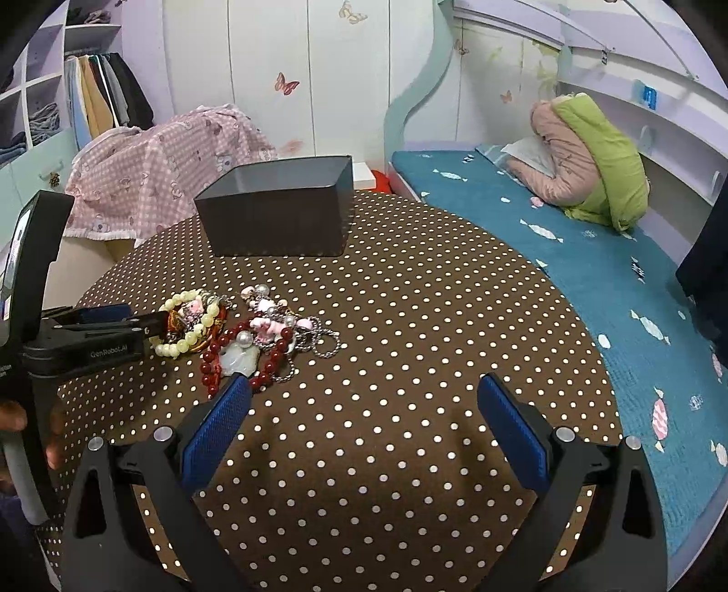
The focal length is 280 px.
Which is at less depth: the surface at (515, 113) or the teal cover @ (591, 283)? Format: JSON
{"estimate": "teal cover @ (591, 283)"}

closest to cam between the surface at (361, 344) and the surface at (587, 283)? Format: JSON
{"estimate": "surface at (361, 344)"}

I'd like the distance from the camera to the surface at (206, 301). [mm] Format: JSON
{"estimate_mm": 191}

